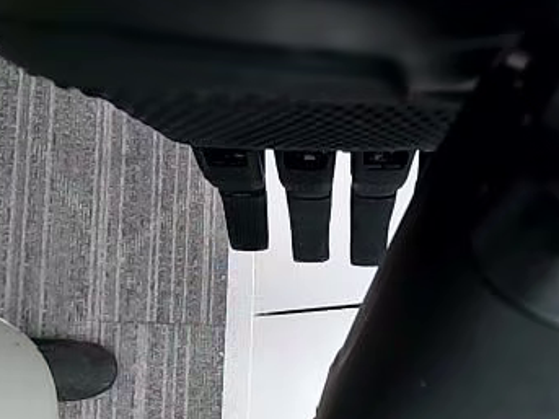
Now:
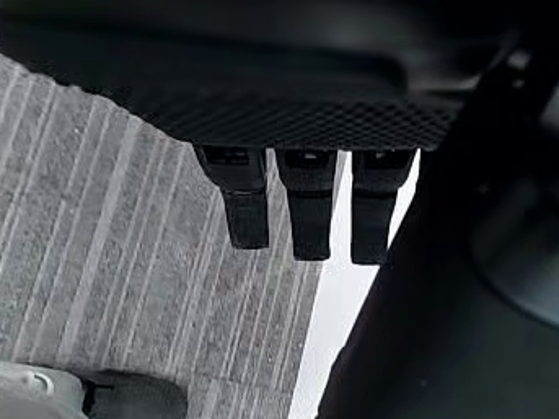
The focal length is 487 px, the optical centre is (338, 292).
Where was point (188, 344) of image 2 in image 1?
[105, 295]
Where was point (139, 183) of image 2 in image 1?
[11, 134]
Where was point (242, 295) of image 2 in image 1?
[151, 237]
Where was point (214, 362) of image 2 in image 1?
[137, 308]
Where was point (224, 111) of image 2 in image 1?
on the gripper
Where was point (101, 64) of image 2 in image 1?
on the gripper
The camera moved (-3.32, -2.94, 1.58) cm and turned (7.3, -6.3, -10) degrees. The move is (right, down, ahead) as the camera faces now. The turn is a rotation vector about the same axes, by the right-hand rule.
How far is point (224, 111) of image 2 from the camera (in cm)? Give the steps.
Same point in image 1: it moves with the camera, so can't triangulate
Depth ≈ 7.4 cm
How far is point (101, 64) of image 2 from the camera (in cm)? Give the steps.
Same point in image 1: it moves with the camera, so can't triangulate
Depth ≈ 5.6 cm
